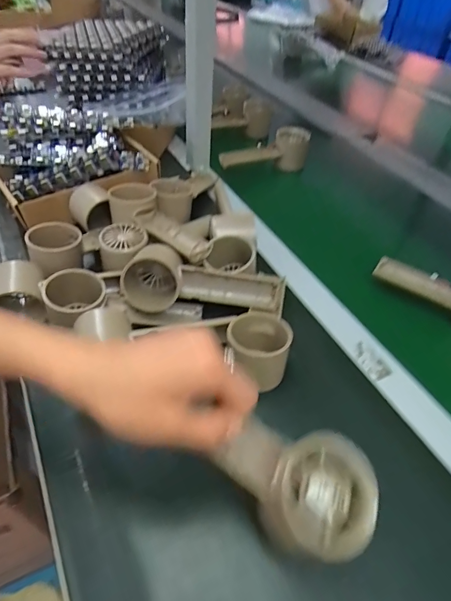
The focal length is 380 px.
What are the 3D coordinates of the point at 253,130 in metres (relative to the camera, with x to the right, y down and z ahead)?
(0.057, -0.342, 0.754)

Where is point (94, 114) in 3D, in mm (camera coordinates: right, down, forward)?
(-184, -262, 530)

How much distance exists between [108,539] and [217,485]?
120 mm

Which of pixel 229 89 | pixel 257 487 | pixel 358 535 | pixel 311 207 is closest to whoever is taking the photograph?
pixel 358 535

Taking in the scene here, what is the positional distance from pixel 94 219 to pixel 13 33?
1.177ft

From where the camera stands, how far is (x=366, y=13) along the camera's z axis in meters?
1.598

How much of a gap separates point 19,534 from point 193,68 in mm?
842

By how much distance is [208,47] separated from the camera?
0.500 m

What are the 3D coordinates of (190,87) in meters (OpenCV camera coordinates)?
(-0.051, -0.310, 0.545)

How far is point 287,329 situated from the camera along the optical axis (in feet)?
1.120

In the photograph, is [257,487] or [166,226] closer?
[257,487]

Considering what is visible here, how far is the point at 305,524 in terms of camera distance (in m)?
0.213

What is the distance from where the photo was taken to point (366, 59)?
48.26 inches

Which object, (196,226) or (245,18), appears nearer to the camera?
(196,226)

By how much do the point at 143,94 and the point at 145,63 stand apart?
7.9 cm

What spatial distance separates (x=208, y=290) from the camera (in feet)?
1.310

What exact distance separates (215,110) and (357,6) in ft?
4.466

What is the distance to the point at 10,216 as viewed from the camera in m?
0.531

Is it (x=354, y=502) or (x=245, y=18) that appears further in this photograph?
(x=245, y=18)

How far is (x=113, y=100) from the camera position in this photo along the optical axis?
23.69 inches

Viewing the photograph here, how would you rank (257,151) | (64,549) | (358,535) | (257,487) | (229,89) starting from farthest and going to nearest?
1. (229,89)
2. (257,151)
3. (64,549)
4. (257,487)
5. (358,535)

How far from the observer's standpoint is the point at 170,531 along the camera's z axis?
39.6 centimetres

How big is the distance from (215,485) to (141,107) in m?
0.569
